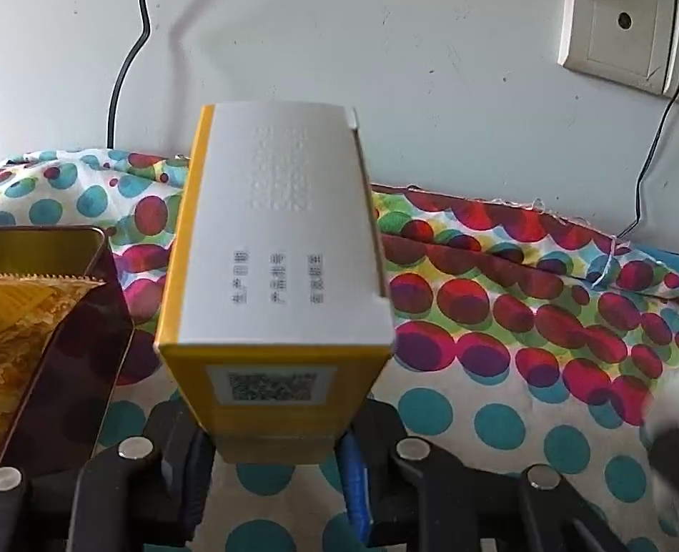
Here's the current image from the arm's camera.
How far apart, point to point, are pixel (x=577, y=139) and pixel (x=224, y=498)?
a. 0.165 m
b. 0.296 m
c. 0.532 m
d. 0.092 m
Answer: b
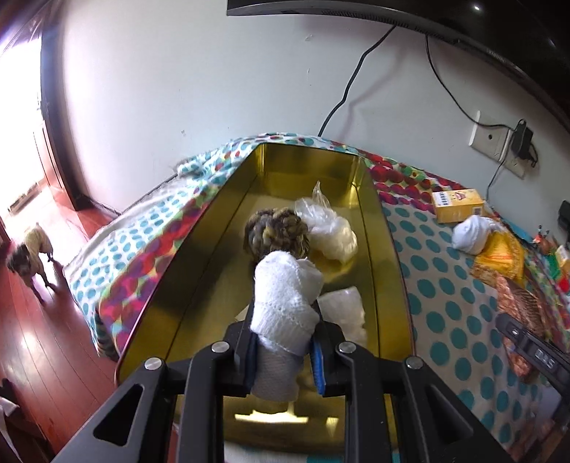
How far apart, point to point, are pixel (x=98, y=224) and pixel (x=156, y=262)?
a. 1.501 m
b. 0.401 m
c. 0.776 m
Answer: a
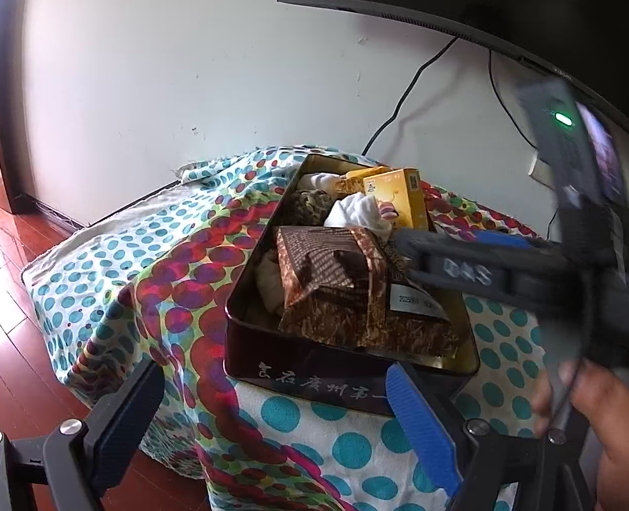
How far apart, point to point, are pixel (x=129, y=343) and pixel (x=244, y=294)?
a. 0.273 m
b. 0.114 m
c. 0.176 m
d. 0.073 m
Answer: c
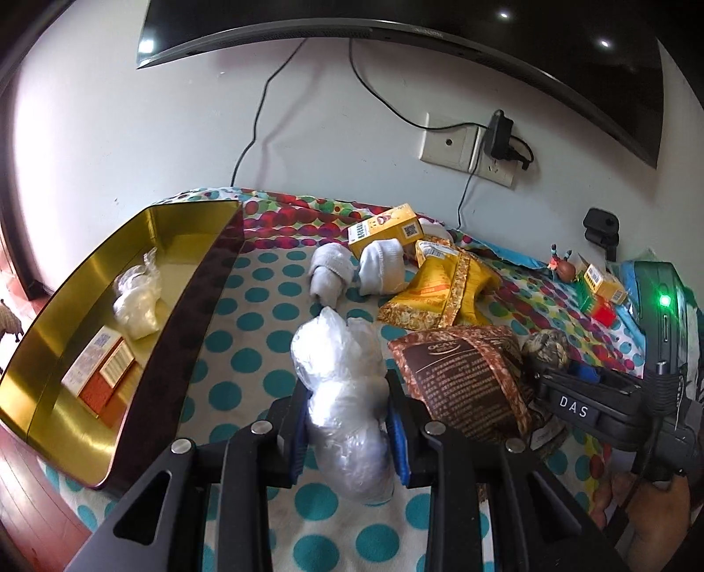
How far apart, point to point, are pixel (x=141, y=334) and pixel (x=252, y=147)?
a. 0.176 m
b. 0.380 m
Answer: b
